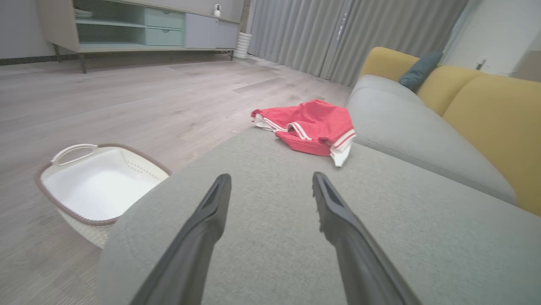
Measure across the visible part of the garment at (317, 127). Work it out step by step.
Actual span ≈ 21.0 cm
Opposite edges: (267, 108), (351, 141)
Span in pixels = √((351 − 267)² + (141 − 108)²) = 90 px
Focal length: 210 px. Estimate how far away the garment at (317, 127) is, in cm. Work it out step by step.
Depth = focal length × actual span / span in pixels = 210 × 21.0 / 90 = 49.0 cm
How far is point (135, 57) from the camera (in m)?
2.011
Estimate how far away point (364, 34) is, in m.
3.193
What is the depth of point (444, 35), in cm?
282.0
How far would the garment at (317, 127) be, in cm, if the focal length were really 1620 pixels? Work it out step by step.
Depth = focal length × actual span / span in pixels = 1620 × 21.0 / 90 = 378.0 cm
